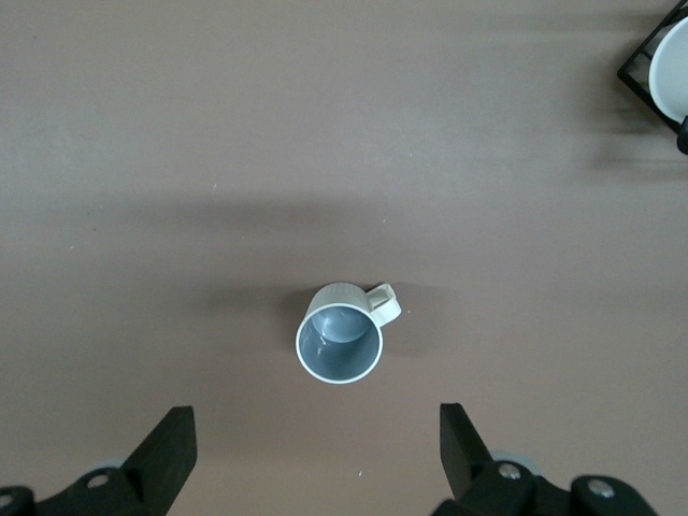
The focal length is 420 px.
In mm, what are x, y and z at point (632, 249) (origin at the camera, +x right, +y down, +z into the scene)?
(324, -11, 467)

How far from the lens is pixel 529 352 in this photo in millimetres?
493

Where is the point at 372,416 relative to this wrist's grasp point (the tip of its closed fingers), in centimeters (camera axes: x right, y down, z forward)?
(4.3, 13.5, 35.0)

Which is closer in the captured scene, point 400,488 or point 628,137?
point 628,137

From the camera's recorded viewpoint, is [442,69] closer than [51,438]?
Yes

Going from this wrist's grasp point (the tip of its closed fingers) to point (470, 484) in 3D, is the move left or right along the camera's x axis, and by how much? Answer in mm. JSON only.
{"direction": "right", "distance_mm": 44}

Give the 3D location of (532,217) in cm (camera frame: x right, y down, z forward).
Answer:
(20.7, -4.7, 46.2)

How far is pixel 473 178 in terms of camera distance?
45.5cm

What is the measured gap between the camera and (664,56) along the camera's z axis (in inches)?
14.28

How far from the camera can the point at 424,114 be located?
0.443 meters

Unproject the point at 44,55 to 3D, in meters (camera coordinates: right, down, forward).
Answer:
(-0.321, -0.218, 0.439)

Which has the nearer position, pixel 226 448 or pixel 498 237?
pixel 498 237

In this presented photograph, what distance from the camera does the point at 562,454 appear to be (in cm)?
51.8

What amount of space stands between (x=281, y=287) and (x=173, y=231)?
0.138 metres

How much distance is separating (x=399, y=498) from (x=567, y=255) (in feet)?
1.212

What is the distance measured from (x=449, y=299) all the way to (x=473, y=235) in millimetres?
78

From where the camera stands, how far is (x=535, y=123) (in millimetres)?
442

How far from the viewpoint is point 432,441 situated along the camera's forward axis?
51.9cm

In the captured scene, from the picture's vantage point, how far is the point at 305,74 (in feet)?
1.435

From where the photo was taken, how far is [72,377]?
1.678 feet

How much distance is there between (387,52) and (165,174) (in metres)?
0.275

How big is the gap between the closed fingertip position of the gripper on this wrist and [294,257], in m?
0.323

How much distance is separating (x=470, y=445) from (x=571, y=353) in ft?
1.455

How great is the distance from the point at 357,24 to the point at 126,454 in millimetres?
584

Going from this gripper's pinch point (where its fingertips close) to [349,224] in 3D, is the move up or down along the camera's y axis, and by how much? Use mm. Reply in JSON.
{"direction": "up", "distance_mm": 100}
